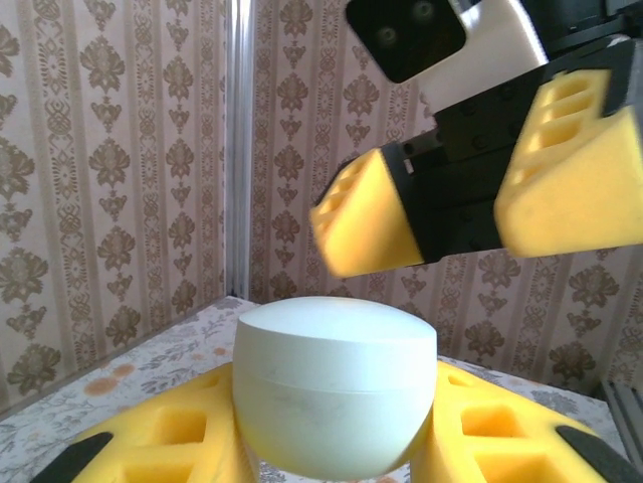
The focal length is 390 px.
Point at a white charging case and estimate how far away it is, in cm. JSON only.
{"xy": [334, 372], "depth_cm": 5.9}
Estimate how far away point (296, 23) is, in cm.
72.6
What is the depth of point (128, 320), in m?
0.67
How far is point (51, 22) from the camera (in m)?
0.48
